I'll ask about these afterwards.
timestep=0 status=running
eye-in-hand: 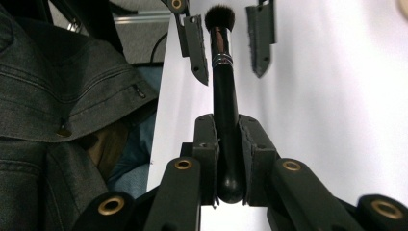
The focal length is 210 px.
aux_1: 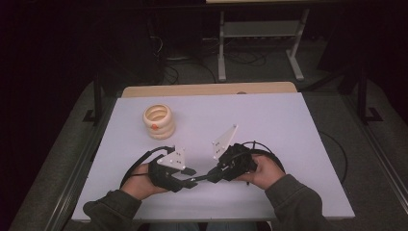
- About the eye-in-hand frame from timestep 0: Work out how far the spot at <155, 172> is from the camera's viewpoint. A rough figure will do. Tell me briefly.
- Roughly 20 centimeters.
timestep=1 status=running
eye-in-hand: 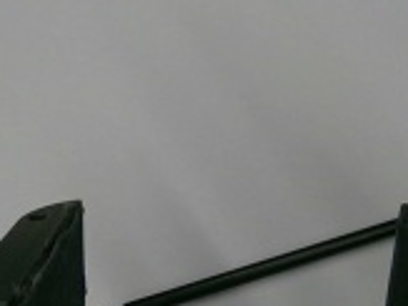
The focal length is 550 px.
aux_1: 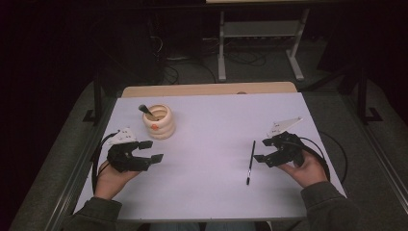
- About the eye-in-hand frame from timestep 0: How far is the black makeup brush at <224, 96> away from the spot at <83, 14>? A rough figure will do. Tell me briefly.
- 36 centimeters
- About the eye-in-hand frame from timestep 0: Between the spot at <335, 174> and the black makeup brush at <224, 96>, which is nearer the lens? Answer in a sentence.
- The black makeup brush at <224, 96> is nearer the lens.
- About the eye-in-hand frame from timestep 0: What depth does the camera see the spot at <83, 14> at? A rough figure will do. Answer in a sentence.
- That's 35 centimeters.
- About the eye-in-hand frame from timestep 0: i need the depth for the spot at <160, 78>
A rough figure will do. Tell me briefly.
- Roughly 33 centimeters from the viewpoint.
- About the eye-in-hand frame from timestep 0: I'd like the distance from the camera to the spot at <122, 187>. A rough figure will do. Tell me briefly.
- Depth: 29 centimeters.
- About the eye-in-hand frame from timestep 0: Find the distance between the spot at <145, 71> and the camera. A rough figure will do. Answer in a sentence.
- The camera is 35 centimeters from the spot at <145, 71>.
